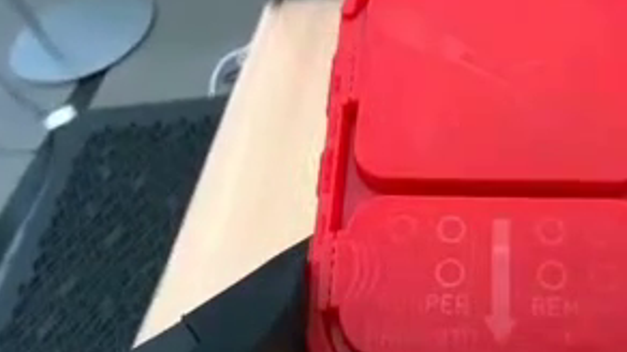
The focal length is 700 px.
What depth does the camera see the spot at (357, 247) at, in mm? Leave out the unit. 87
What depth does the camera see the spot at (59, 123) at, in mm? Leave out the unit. 1852
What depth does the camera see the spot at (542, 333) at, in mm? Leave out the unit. 77
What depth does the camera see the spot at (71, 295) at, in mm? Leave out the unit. 720
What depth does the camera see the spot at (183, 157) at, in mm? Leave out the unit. 799
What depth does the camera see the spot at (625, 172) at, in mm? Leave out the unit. 82
